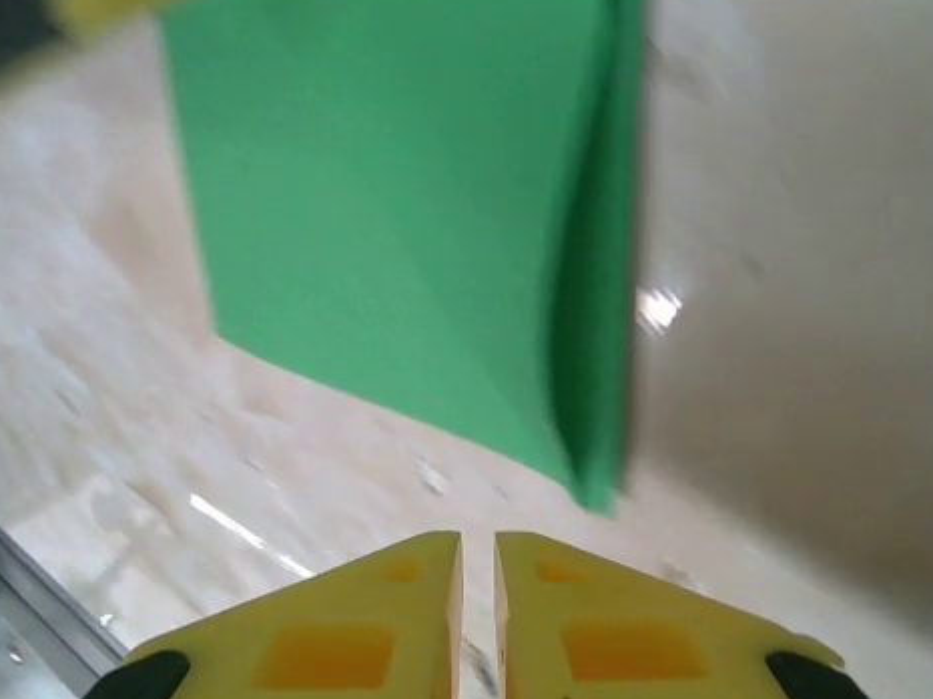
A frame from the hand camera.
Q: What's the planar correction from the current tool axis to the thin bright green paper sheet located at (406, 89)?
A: 0.4 inches to the left, 1.9 inches up
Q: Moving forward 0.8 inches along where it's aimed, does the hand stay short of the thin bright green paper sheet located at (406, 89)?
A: yes
